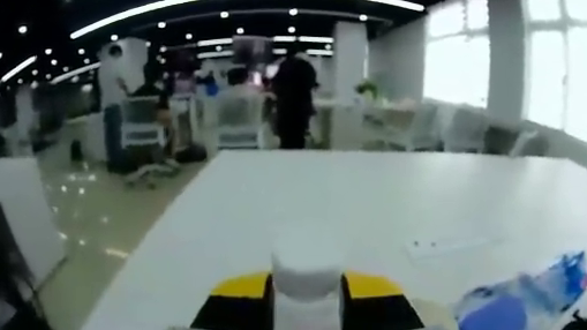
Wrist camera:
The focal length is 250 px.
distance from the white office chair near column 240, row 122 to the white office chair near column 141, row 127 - 106.6 centimetres
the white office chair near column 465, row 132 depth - 205.6 centimetres
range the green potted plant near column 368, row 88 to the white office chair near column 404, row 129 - 89.6 centimetres
